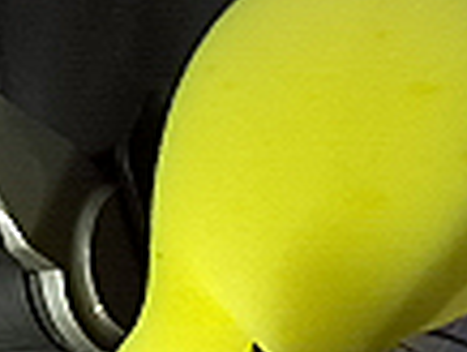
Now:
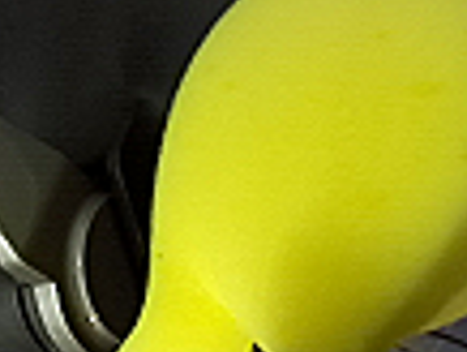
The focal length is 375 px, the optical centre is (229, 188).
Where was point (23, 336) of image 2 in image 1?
[28, 322]
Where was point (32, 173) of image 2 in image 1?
[41, 162]
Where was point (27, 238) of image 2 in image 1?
[36, 225]
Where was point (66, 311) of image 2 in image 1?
[70, 298]
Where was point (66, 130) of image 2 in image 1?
[76, 121]
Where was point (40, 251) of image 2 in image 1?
[48, 238]
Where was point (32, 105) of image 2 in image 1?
[43, 95]
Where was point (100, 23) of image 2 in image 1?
[112, 14]
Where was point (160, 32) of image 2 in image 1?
[171, 23]
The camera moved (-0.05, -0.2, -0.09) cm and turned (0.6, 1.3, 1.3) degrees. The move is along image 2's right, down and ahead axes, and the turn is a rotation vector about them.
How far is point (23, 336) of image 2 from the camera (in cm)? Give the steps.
Match in image 1: (28, 322)
Lens distortion: small
With the camera's turn undone = (28, 322) rotated by (-0.6, -1.3, -1.3) degrees = (19, 333)
Shift in x = 19 - 23 = -4 px, too small to triangulate
Estimated depth ~ 21.9 cm
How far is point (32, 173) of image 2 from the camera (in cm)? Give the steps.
Match in image 1: (41, 162)
Lens distortion: small
With the camera's turn undone = (41, 162) rotated by (-0.6, -1.3, -1.3) degrees = (30, 170)
Shift in y = 170 - 173 = -3 px, too small to triangulate
Estimated depth ~ 20.7 cm
